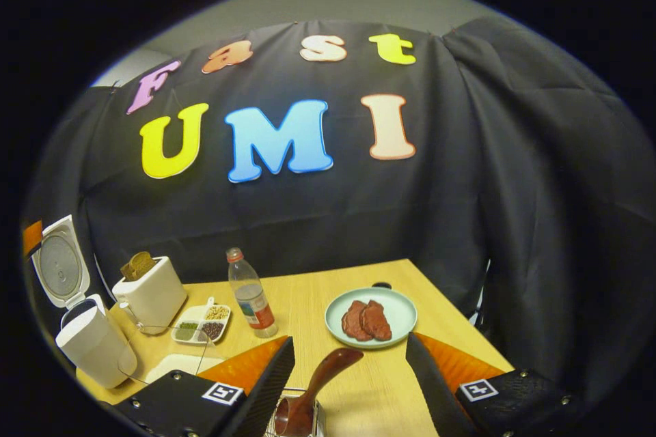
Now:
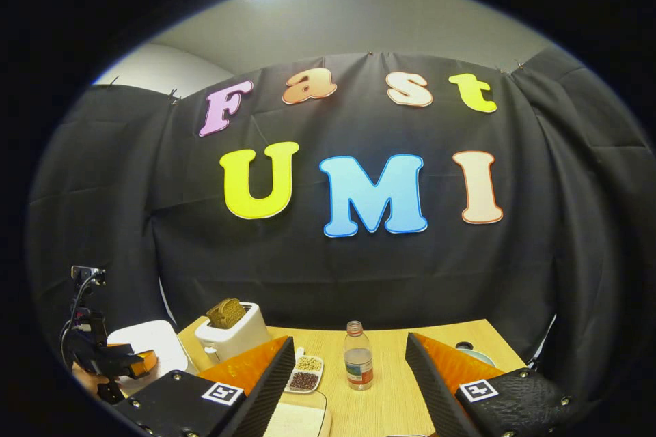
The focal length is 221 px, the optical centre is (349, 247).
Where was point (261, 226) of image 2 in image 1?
[174, 184]
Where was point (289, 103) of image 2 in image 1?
[207, 72]
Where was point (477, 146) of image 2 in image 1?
[389, 91]
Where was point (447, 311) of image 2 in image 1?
[364, 252]
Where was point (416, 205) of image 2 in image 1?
[320, 145]
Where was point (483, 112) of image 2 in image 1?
[400, 64]
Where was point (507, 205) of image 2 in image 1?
[420, 142]
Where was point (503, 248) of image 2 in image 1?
[418, 184]
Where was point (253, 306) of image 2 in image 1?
[163, 259]
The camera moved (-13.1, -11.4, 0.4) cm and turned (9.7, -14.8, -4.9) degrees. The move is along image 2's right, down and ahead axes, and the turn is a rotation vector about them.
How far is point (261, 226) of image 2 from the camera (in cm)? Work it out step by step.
Match in image 1: (174, 184)
Lens distortion: too large to triangulate
Depth ≈ 81.2 cm
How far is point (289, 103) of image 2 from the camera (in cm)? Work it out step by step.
Match in image 1: (207, 72)
Lens distortion: too large to triangulate
Depth ≈ 74.3 cm
